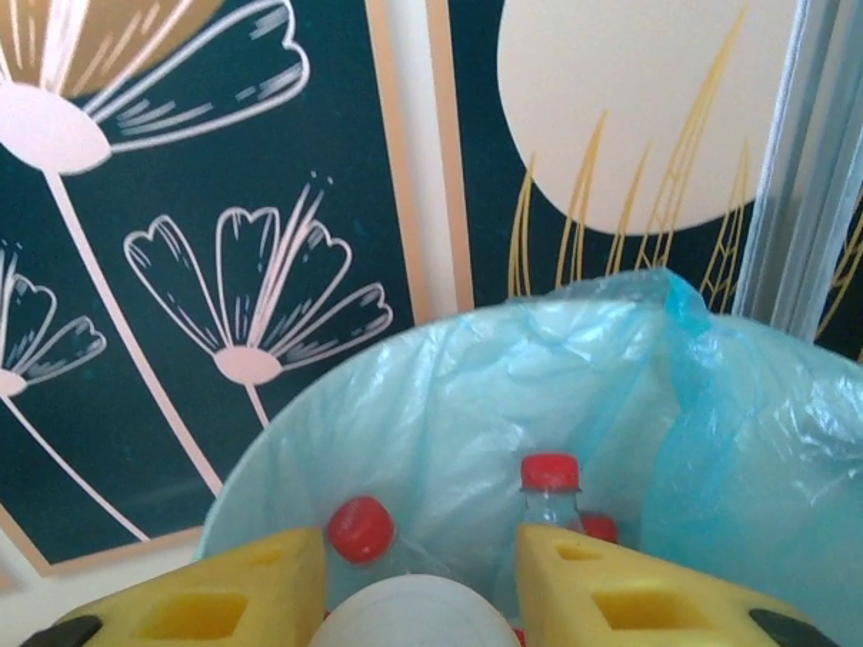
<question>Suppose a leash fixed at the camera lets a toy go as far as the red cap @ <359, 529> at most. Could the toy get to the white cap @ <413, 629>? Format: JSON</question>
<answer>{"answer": "yes"}</answer>
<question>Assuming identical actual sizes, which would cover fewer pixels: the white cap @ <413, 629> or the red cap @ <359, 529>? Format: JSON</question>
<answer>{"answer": "the red cap"}</answer>
